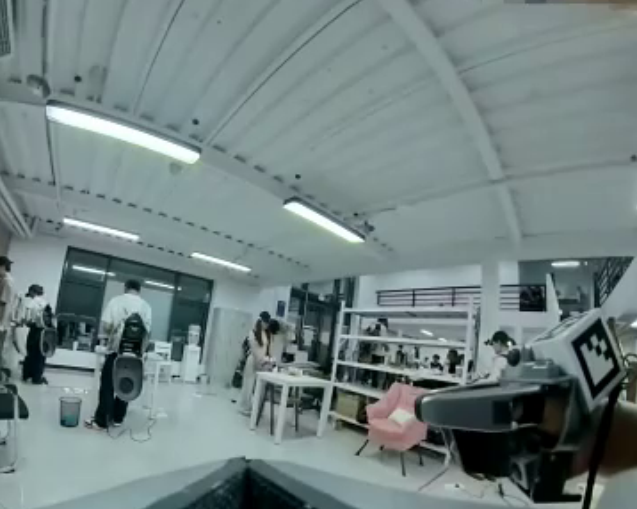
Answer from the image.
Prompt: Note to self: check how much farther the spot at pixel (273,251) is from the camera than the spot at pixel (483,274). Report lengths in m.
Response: 1.52 m

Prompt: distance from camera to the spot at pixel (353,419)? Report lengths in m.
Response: 3.47 m

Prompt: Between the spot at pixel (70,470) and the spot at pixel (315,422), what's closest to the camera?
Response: The spot at pixel (70,470)

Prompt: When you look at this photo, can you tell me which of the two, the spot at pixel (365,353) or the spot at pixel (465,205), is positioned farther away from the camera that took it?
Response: The spot at pixel (365,353)

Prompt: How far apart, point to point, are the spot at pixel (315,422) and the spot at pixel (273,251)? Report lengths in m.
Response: 3.13 m

